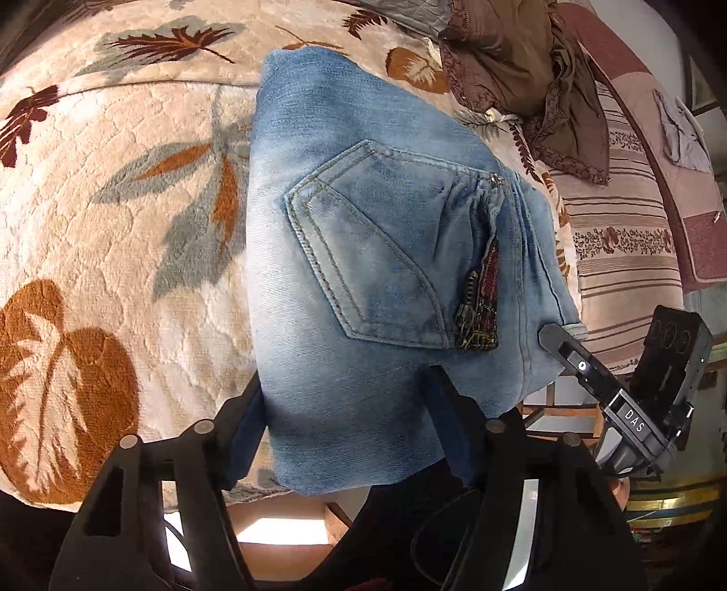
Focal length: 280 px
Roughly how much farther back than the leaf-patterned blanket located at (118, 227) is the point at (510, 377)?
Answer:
3.2 centimetres
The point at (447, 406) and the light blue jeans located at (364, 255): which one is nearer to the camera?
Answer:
The point at (447, 406)
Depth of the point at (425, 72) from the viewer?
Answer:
30.5 centimetres
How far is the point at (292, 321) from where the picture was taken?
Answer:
9.9 centimetres
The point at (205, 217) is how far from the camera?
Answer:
12.5 centimetres
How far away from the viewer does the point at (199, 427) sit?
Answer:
7.1 centimetres
